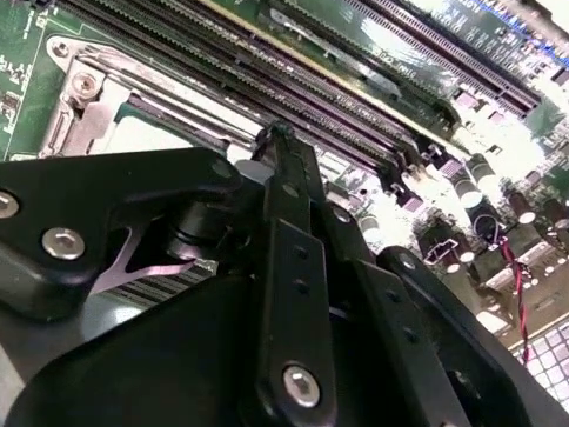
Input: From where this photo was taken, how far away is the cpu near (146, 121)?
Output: 163 mm from the camera.
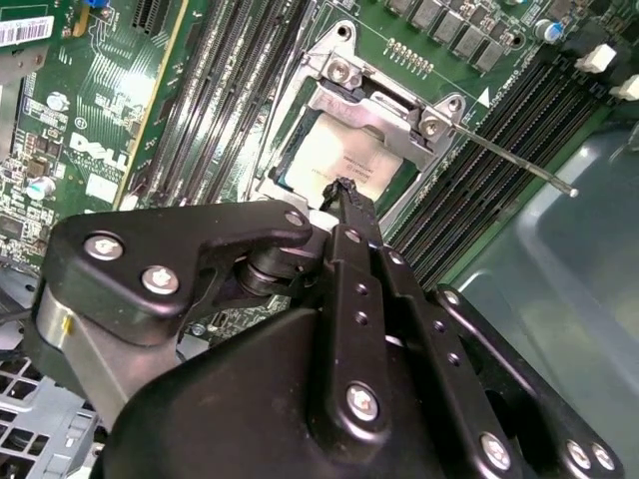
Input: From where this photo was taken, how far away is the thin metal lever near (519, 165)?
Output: 182 mm from the camera.
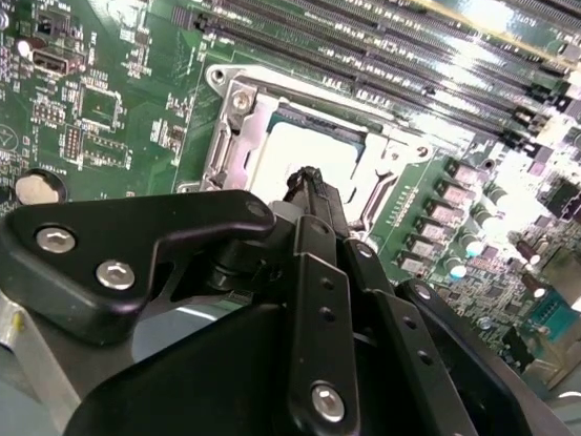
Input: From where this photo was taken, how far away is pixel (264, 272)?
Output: 115 mm from the camera.
